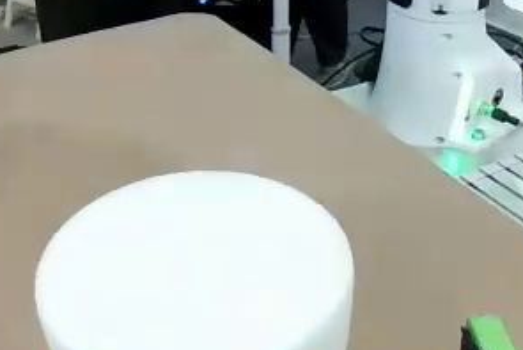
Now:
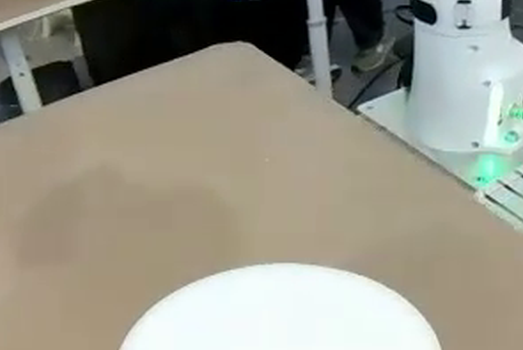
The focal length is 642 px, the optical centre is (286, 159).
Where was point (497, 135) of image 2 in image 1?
[463, 132]
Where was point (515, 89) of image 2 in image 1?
[485, 85]
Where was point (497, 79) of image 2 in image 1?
[468, 71]
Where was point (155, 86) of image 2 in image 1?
[110, 46]
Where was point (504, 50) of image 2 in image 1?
[478, 43]
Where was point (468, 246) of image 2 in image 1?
[437, 216]
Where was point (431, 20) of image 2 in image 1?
[406, 3]
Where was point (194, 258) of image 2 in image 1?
hidden
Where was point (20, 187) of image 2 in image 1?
out of view
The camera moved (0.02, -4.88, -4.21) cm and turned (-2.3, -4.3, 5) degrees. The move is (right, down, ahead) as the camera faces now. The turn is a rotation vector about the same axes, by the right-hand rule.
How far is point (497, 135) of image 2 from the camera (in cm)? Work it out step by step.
In image 1: (463, 132)
Lens distortion: too large to triangulate
Estimated depth ≈ 72.1 cm
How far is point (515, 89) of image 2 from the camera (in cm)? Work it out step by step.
In image 1: (485, 85)
Lens distortion: too large to triangulate
Estimated depth ≈ 71.5 cm
